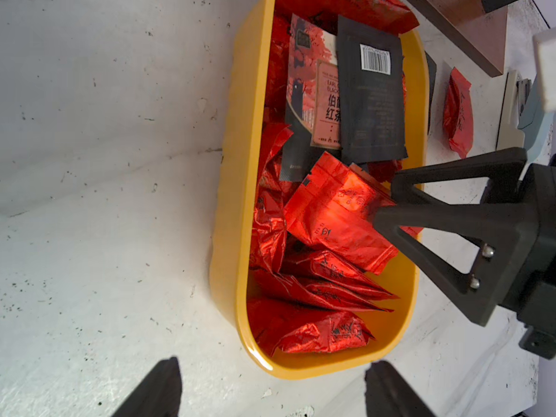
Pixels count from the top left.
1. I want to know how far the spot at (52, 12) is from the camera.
0.167 m.
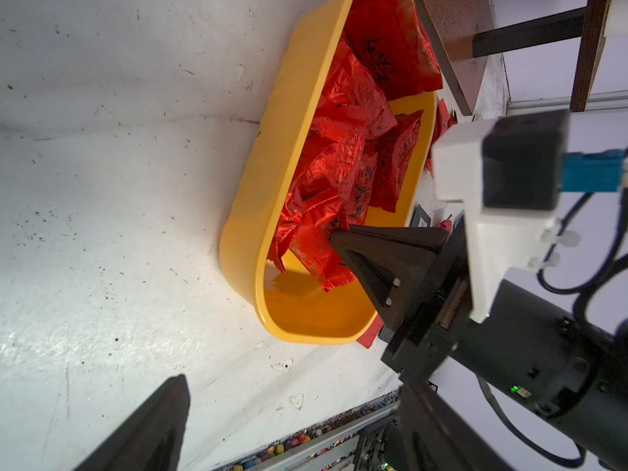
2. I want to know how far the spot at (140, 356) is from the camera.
0.175 m.
